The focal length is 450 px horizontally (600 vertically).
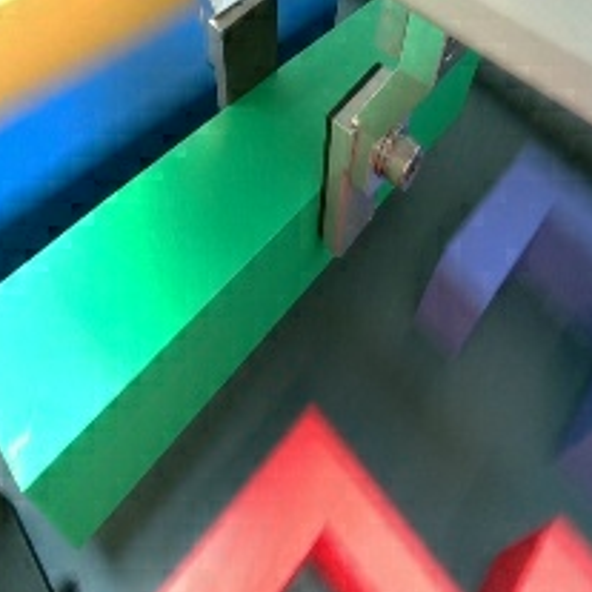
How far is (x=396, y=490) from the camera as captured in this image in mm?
159

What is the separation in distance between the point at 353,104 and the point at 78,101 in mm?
115

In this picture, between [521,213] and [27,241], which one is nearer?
[27,241]

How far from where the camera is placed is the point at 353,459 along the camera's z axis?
0.162m

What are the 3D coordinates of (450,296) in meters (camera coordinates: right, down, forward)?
(0.057, 0.000, 0.169)

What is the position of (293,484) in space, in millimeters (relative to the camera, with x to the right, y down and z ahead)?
(-1, 39, 125)

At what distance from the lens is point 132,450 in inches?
4.81

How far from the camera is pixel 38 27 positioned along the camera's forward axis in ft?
0.626

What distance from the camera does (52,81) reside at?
0.209 meters

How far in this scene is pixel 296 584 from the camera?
142 millimetres

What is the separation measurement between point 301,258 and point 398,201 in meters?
0.082

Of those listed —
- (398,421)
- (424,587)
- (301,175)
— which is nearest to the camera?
(424,587)

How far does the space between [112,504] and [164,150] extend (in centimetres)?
11.0

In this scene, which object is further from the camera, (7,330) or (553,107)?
(553,107)

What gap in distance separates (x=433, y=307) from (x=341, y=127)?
3.05 inches

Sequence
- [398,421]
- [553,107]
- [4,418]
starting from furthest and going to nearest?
[553,107]
[398,421]
[4,418]

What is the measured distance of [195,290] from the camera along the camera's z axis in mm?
120

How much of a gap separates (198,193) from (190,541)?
0.276 ft

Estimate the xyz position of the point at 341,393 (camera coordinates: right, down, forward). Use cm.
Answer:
(1.7, 2.7, 17.2)

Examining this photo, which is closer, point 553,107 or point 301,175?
point 301,175

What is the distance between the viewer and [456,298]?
0.549 ft

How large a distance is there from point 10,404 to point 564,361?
197 millimetres

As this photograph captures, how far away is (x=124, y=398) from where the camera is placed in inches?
4.19
